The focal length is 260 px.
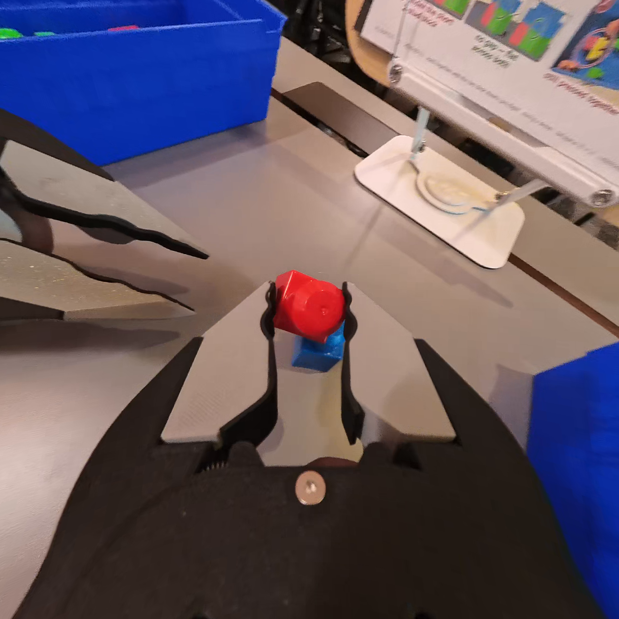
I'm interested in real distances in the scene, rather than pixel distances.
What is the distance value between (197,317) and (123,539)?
0.186 meters

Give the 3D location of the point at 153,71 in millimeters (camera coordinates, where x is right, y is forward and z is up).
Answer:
(-141, 235, 215)

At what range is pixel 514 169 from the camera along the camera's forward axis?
78.41 inches

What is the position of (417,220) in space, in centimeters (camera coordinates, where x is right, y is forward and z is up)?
(13.5, 32.5, 11.1)

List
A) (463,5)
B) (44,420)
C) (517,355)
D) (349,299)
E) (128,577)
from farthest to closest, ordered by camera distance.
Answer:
1. (517,355)
2. (463,5)
3. (44,420)
4. (349,299)
5. (128,577)

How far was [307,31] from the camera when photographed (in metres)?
2.096

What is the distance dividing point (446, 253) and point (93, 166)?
33.1cm

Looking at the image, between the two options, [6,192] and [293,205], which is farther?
[293,205]

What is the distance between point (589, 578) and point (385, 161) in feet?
1.390

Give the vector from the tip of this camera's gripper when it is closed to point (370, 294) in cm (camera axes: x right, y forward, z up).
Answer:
(6.2, 11.0, 0.1)

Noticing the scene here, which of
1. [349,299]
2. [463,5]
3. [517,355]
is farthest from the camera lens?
[517,355]

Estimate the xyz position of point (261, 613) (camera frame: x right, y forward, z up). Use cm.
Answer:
(-0.7, 3.6, -4.3)

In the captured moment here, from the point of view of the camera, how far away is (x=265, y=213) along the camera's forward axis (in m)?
0.283

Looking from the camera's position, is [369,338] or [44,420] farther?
[44,420]

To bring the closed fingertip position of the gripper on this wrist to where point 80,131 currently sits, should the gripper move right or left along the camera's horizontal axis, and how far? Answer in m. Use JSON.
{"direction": "left", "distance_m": 0.208}

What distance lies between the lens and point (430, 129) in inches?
79.07

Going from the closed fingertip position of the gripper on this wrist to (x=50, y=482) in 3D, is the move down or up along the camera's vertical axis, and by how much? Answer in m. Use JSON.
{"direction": "down", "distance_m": 0.116}

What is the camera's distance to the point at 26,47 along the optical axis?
0.586ft

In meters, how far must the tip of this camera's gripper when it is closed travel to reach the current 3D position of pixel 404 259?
0.183

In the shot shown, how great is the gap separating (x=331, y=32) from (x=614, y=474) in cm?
237.1

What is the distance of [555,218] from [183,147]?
1.762ft

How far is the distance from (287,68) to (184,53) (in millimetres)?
283

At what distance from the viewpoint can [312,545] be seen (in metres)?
0.043

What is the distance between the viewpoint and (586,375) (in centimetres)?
20.4

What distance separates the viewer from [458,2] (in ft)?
0.625

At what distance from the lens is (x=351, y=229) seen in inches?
11.78
